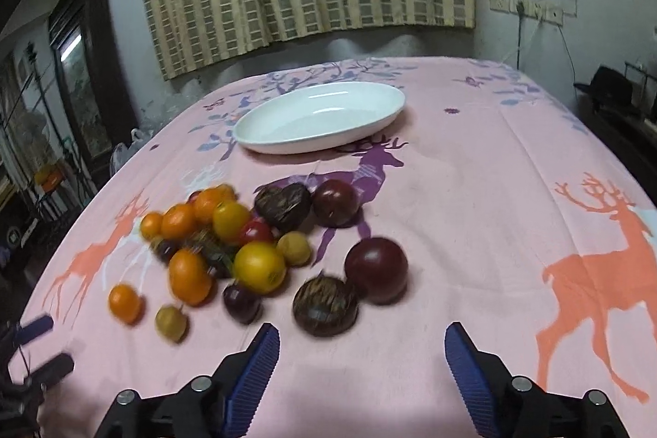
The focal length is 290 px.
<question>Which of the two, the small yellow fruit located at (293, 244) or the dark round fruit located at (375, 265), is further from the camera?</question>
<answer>the small yellow fruit</answer>
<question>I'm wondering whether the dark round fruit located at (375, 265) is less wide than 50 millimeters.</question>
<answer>yes</answer>
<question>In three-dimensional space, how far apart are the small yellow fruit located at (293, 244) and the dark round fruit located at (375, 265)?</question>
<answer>72 millimeters</answer>
